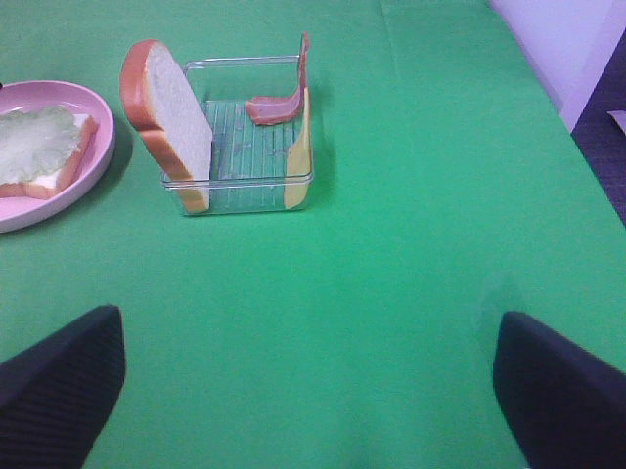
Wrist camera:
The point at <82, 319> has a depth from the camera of 10.5 cm.
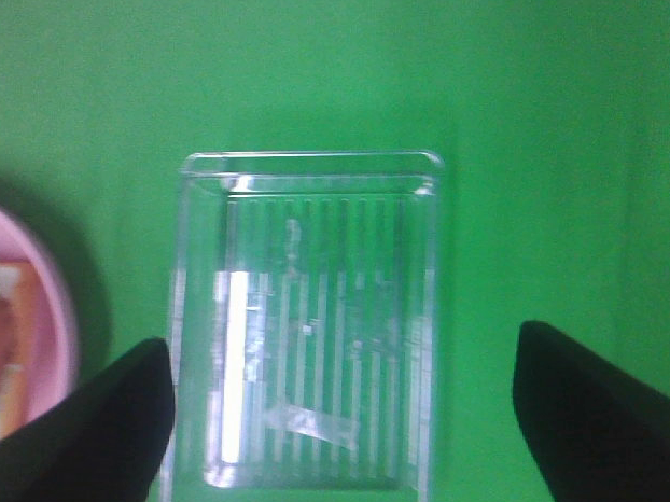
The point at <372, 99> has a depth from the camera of 30.7 cm.
